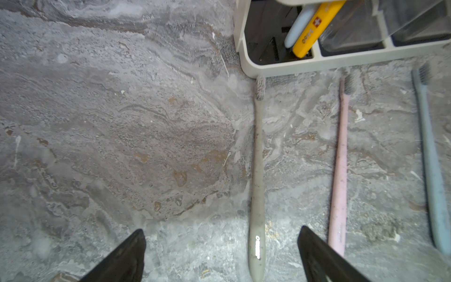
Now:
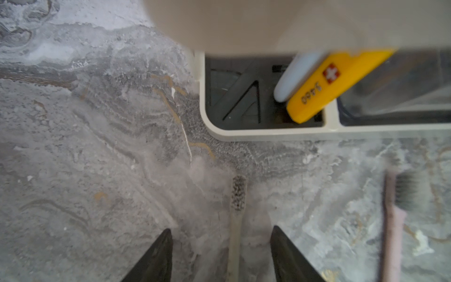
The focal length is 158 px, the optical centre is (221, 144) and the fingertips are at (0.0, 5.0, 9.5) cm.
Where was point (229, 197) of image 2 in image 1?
[252, 96]
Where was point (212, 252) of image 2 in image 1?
[245, 128]
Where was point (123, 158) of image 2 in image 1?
[185, 76]
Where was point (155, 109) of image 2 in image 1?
[203, 46]
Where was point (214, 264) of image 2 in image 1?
[246, 134]
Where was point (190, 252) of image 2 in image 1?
[232, 129]
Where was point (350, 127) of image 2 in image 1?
[326, 57]
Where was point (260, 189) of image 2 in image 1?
[271, 91]
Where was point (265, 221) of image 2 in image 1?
[275, 109]
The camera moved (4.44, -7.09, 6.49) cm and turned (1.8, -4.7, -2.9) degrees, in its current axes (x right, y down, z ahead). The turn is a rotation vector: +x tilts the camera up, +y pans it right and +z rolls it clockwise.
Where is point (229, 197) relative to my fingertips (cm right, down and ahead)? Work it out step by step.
In image 1: (252, 96)
Lens distortion: small, but non-square pixels can throw off triangulation
Depth ≈ 10.0 cm
Right of the camera ≈ 0.5 cm
Down from the camera ≈ 3.2 cm
Offset = (right, down, depth) - fingertips = (0.5, 3.2, 10.0) - (0.0, 5.0, 9.5) = (0.5, -1.8, 0.5) cm
Is that point where the fingertips would close? maybe
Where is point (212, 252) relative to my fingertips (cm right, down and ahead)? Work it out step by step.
In image 1: (245, 128)
Lens distortion: small
With the camera's turn undone = (245, 128) rotated by (-1.8, 4.7, 2.9) degrees = (259, 134)
Shift in y = 134 - 252 = -118 px
Pixels from centre = 134 - 144 = -10 px
Depth = (focal length · move down - pixels from centre · move ahead) / shift = (158 · (-7.09) - (-10) · 6.49) / (-118) = (-1120.22 - (-64.9)) / (-118) = -1055.32 / (-118) = 8.9 cm
Right of the camera ≈ -0.5 cm
Down from the camera ≈ 5.7 cm
Offset = (right, down, depth) - fingertips = (-0.5, 5.7, 8.9) - (0.0, 5.0, 9.5) = (-0.5, 0.7, -0.6) cm
Is that point where the fingertips would close? yes
